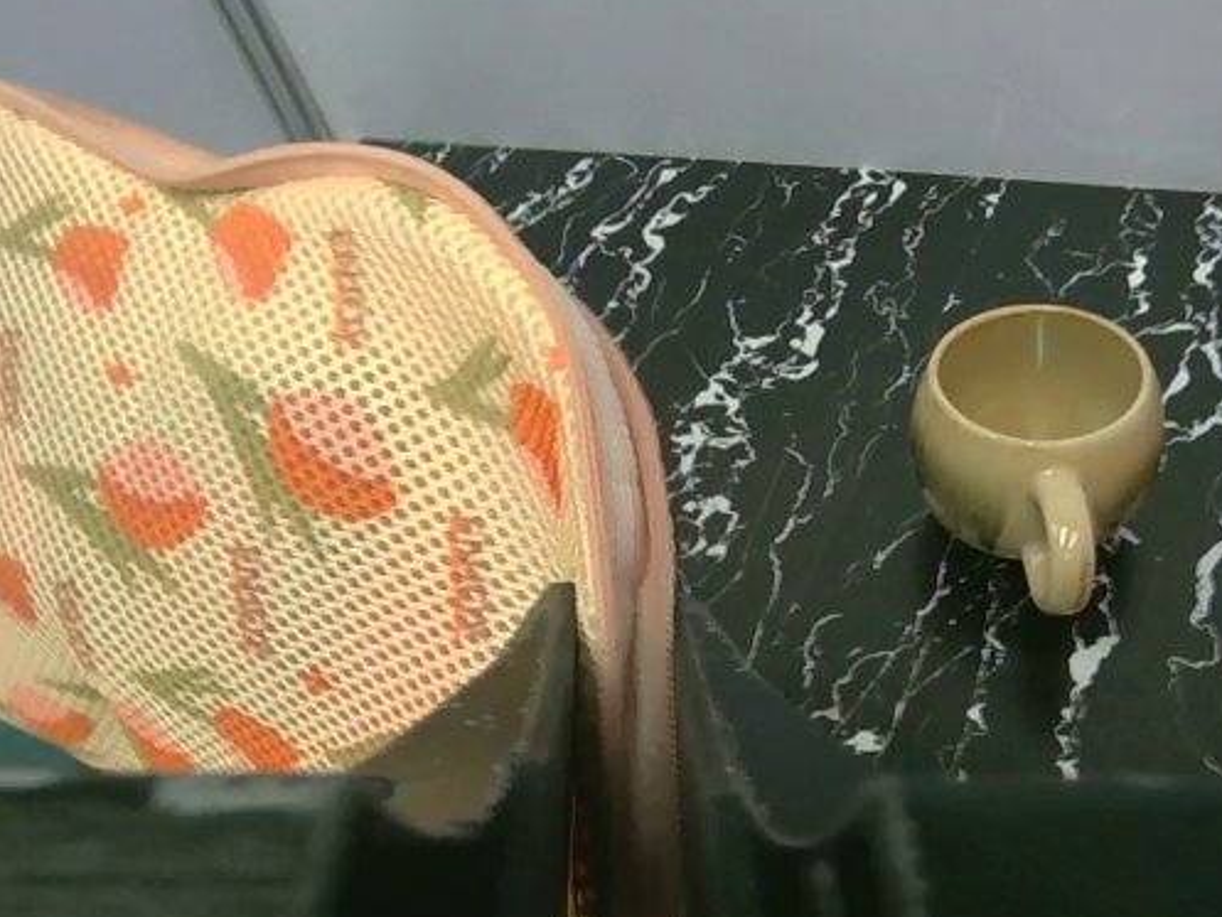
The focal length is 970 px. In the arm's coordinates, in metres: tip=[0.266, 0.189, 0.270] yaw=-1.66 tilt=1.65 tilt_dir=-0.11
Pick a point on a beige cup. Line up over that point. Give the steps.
Beige cup: at (1038, 397)
Spot straight below the gripper: (625, 617)
Gap right in the picture: about 0.135 m
Gap up in the picture: about 0.243 m
Picture right, in the arm's axes = (cos(yaw), sin(yaw)) = (cos(-1.66), sin(-1.66)) = (-0.089, -0.996)
Picture up, in the arm's axes = (-sin(yaw), cos(yaw)) = (0.996, -0.089)
Move = gap right * picture right + gap up * picture up = 0.135 * (-0.089, -0.996) + 0.243 * (0.996, -0.089) = (0.230, -0.156) m
Goal = tip + move = (0.266, 0.189) + (0.230, -0.156) = (0.496, 0.033) m
Length of the move = sqrt(0.230^2 + (-0.156)^2) = 0.278 m
Lined up already (within 0.02 m)? 0.278 >= 0.02, so no
